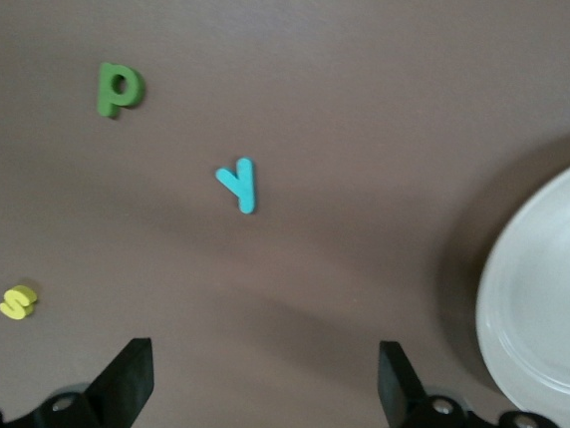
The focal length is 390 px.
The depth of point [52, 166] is 10.4 inches.
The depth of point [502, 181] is 9.1 inches.
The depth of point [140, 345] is 5.6 inches.
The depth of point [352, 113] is 9.1 inches.
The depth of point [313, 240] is 10.1 inches.
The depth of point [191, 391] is 11.8 inches.
